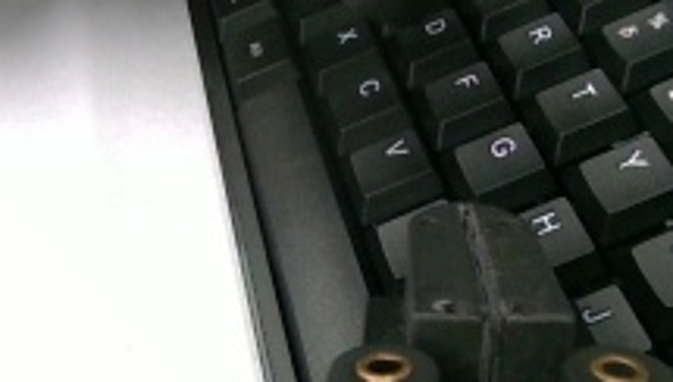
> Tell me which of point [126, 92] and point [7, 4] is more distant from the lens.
point [7, 4]
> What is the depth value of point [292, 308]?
~0.127 m
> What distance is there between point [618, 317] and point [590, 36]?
~0.064 m
